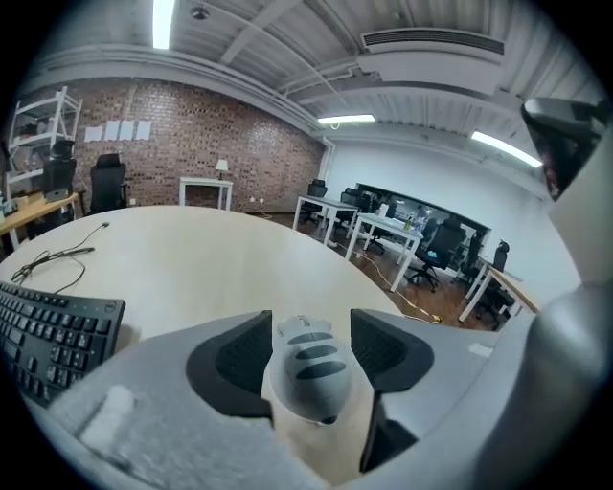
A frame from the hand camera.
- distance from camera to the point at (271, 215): 3.6 meters
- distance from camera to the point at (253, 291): 0.2 meters
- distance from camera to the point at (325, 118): 2.3 meters
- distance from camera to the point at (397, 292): 1.6 meters
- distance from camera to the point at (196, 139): 1.7 meters
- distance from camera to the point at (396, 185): 3.1 meters
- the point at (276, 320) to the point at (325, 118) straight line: 3.3 meters
